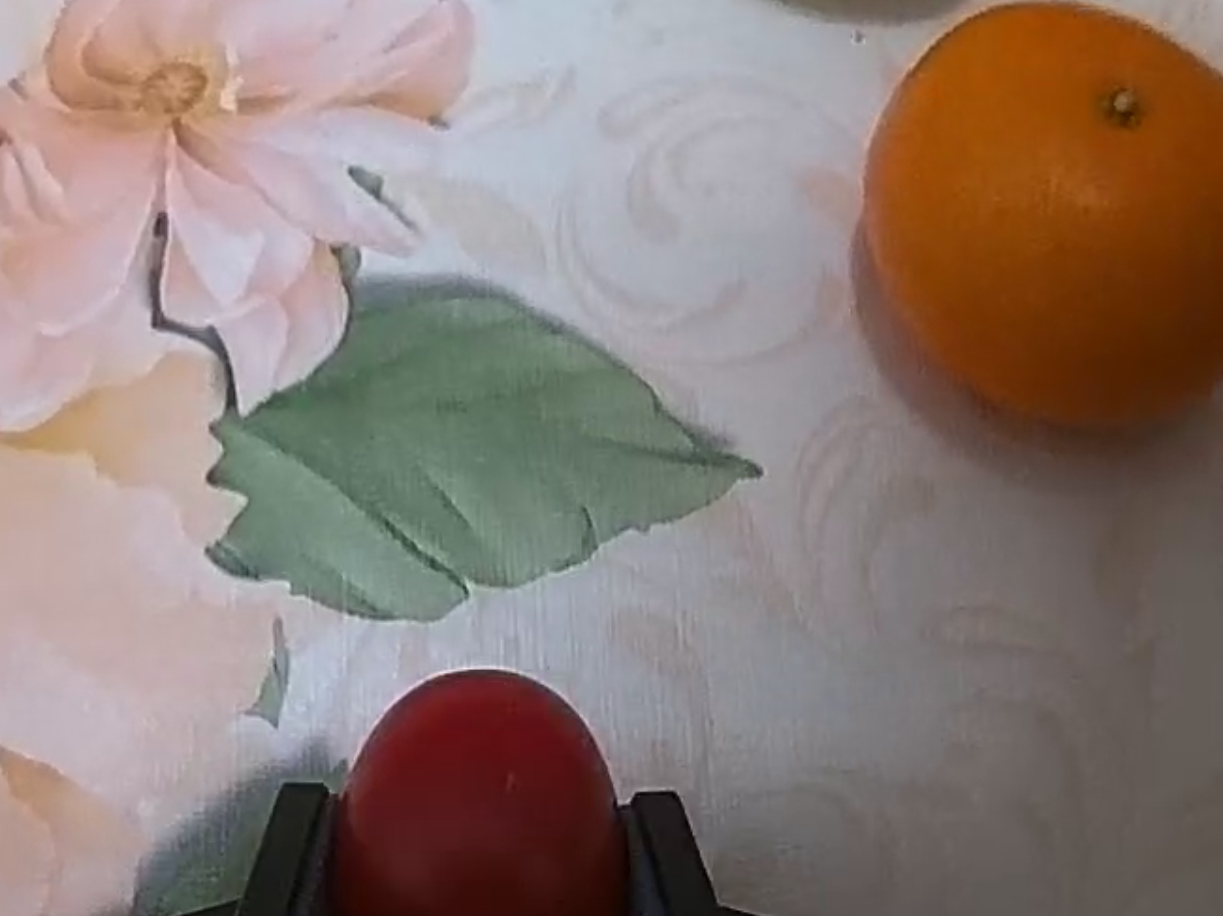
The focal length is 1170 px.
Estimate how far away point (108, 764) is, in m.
0.14
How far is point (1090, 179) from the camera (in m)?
0.12
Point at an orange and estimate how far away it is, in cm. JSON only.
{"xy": [1079, 204], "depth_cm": 11.5}
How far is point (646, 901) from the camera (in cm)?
9.8
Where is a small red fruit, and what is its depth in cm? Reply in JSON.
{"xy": [473, 832], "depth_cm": 10.2}
